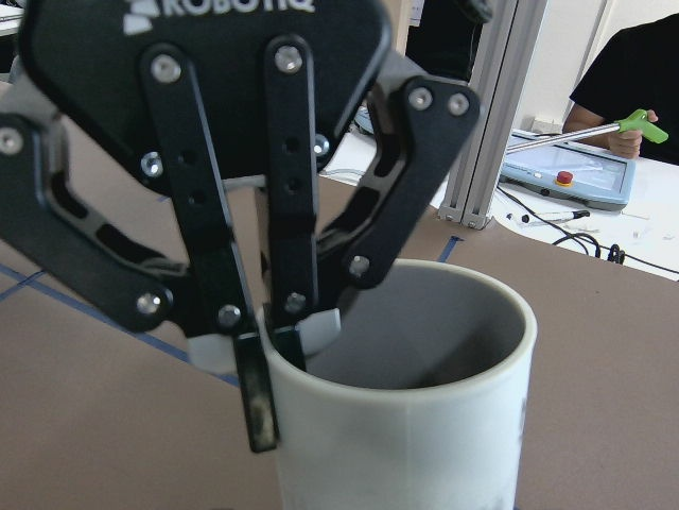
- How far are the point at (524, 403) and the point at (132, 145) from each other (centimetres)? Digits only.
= 13.0
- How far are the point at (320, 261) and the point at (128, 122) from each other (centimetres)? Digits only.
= 6.2
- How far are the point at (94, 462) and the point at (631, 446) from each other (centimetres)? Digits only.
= 45.0
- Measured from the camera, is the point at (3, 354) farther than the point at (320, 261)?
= yep
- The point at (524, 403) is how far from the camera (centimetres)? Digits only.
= 14.8
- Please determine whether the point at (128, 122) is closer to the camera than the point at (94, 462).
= yep
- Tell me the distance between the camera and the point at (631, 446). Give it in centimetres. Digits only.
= 42.8
